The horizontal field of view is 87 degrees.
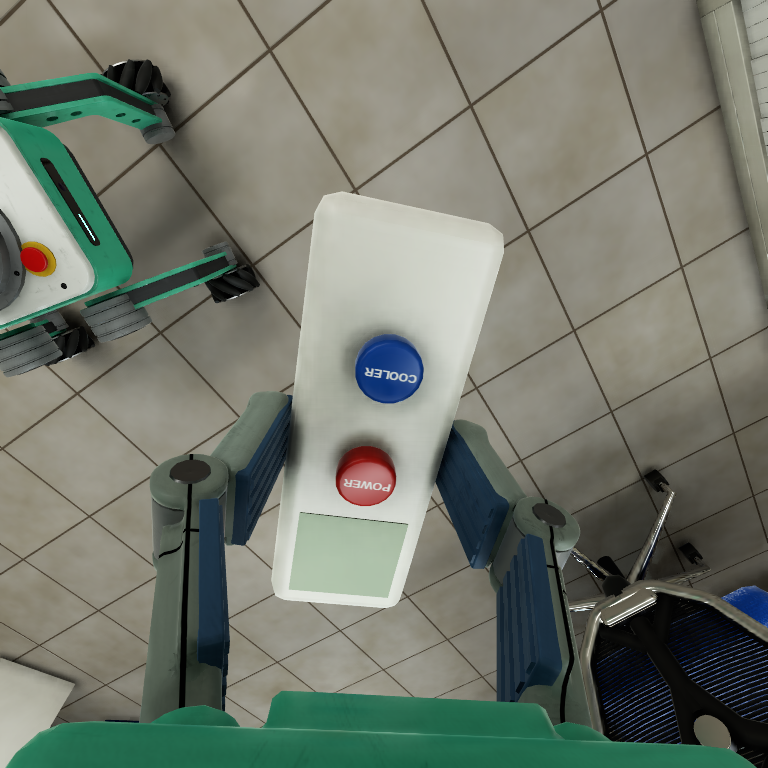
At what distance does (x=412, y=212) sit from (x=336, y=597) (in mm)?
131

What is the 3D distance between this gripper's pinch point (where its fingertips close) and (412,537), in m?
0.037

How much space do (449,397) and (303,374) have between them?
0.042 metres

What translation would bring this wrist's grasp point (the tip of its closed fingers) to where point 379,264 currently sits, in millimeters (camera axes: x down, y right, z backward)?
(-51, 4, 26)

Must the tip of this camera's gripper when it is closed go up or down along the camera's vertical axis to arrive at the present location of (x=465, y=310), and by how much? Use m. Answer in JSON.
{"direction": "up", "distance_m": 0.041}

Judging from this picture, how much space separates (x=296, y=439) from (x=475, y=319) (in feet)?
0.204

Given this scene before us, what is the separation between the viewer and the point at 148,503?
122.2 centimetres

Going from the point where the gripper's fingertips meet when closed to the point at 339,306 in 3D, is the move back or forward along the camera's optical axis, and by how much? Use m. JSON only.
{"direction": "back", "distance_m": 0.022}

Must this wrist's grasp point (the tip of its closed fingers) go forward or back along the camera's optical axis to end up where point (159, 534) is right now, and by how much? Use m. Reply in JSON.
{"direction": "back", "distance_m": 0.043}

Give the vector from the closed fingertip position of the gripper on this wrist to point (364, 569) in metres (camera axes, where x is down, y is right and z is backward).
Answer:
(0.044, -0.002, -0.015)

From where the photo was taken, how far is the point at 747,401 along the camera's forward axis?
3.938ft

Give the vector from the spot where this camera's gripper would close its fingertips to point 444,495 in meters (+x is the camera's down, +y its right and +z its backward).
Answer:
(0.013, 0.024, -0.001)

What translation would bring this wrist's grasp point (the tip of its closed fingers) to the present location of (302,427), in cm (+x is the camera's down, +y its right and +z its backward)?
(-0.9, -1.9, 0.8)

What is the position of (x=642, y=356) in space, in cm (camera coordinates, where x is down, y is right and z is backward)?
(-7.7, 72.4, -112.0)

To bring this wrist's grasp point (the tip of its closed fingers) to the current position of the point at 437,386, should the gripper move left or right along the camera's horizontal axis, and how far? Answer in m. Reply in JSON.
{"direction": "right", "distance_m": 0.020}

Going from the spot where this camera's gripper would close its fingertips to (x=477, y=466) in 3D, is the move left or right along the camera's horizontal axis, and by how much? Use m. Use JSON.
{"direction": "right", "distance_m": 0.031}

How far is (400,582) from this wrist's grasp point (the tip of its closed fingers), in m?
0.056

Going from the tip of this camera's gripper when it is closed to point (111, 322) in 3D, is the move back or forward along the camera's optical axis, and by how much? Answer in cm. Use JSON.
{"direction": "forward", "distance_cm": 53.4}

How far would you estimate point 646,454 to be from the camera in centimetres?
125.8

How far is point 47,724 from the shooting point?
140.1 centimetres
